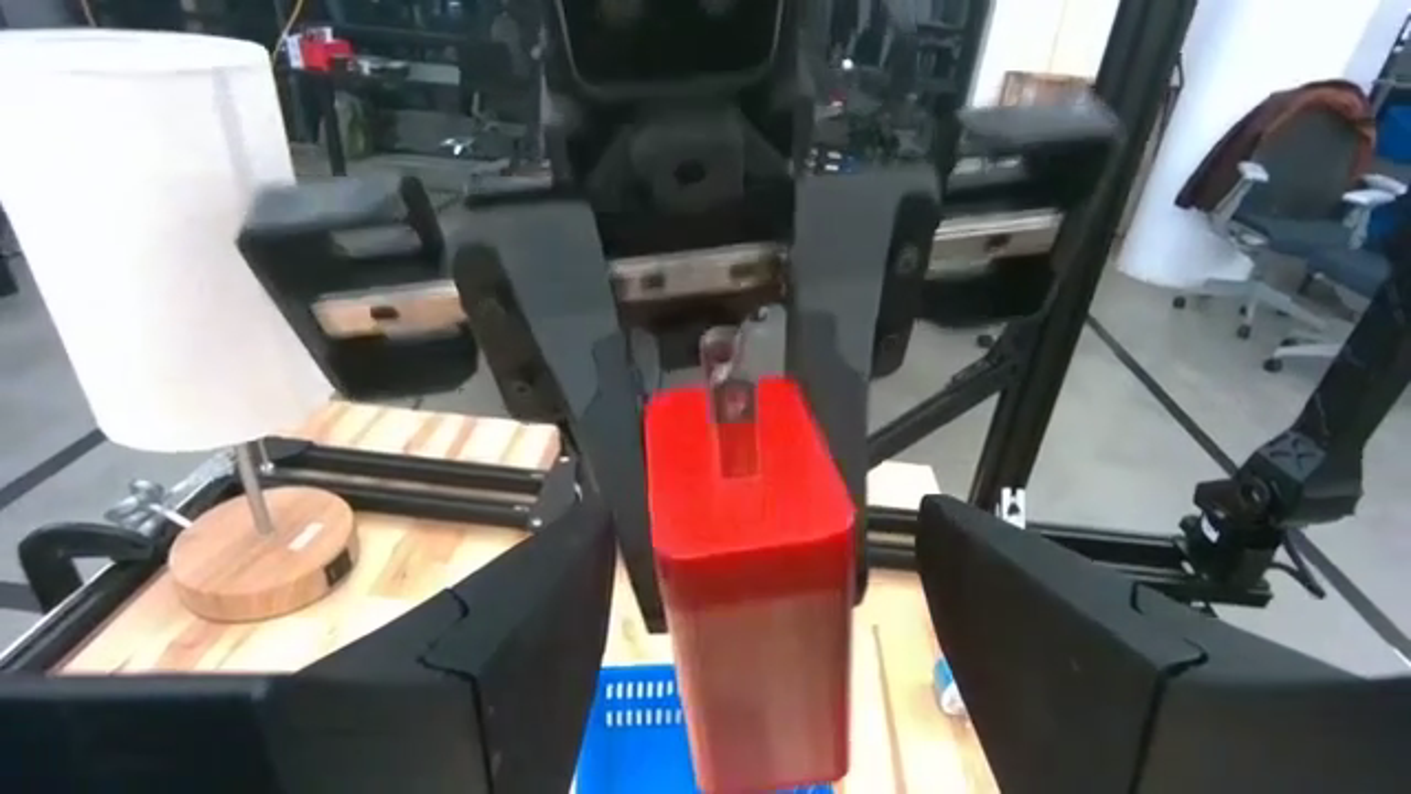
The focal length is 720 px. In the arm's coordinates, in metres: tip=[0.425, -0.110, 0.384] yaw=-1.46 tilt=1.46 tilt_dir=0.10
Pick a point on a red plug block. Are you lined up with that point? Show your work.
Red plug block: at (746, 492)
Where the gripper would land if lowered vertically: (775, 529)
Gap right in the image: about -0.006 m
Gap up in the image: about -0.004 m
Image right, in the arm's axes = (cos(yaw), sin(yaw)) = (cos(-1.46), sin(-1.46)) = (0.111, -0.994)
Image up, in the arm's axes = (-sin(yaw), cos(yaw)) = (0.994, 0.111)
Move = gap right * image right + gap up * image up = -0.006 * (0.111, -0.994) + (-0.004) * (0.994, 0.111) = (-0.005, 0.006) m
Target = tip + move = (0.425, -0.110) + (-0.005, 0.006) = (0.420, -0.104) m
Length of the move = sqrt((-0.005)^2 + 0.006^2) = 0.008 m
Lined up (within 0.02 m)? 0.008 < 0.02, so yes
